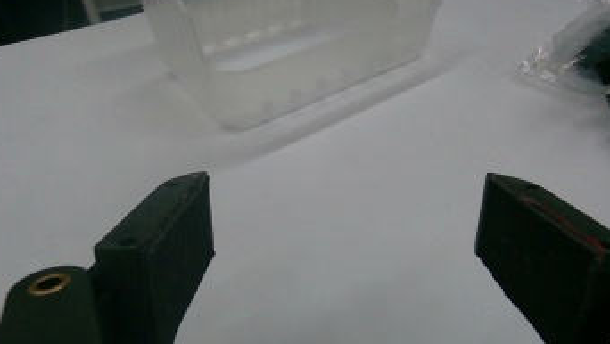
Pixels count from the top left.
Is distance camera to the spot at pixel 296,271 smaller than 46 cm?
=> Yes.
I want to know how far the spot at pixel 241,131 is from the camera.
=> 28.7 cm.
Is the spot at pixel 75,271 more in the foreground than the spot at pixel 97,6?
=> Yes.
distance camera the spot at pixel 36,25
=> 168.0 cm.
